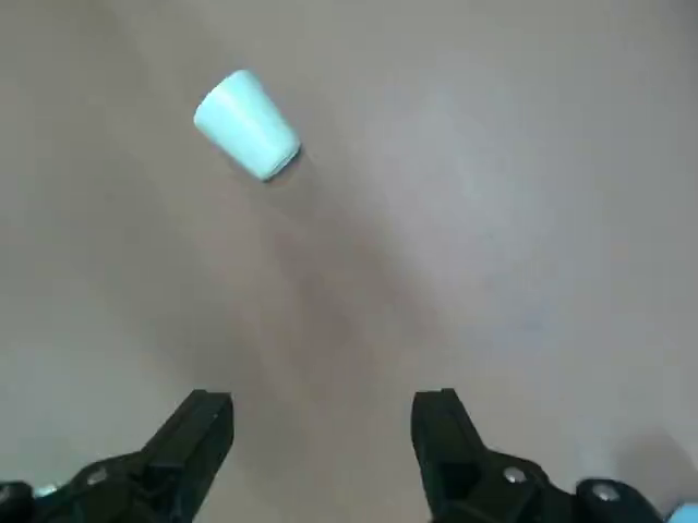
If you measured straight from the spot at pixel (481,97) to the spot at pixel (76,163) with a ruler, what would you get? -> Approximately 45.0 centimeters
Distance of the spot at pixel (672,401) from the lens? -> Approximately 43.5 centimeters
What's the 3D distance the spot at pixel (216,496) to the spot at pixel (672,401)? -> Approximately 53.2 centimeters
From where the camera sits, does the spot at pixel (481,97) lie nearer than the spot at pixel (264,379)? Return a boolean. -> True
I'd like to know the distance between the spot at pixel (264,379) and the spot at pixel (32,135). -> Approximately 38.8 centimeters
